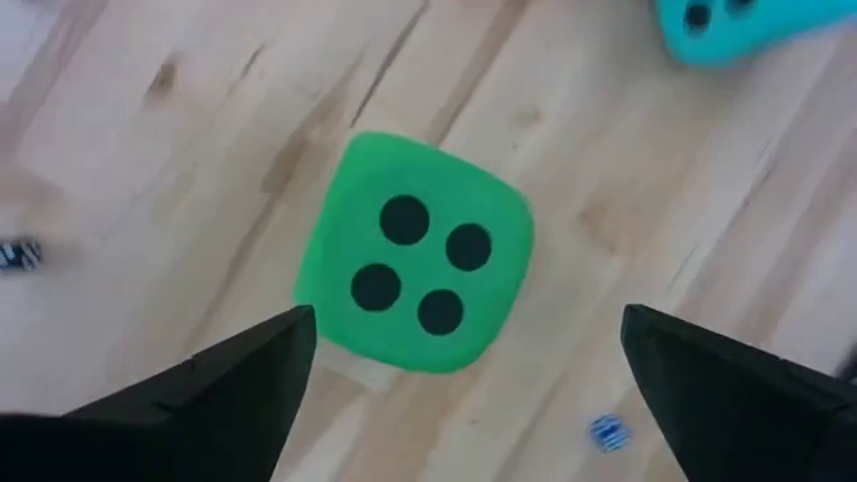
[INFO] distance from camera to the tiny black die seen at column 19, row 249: 19 centimeters
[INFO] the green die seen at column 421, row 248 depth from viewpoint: 15 centimeters
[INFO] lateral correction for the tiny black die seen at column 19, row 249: Left 19 centimeters
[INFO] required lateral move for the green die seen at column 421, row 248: Left
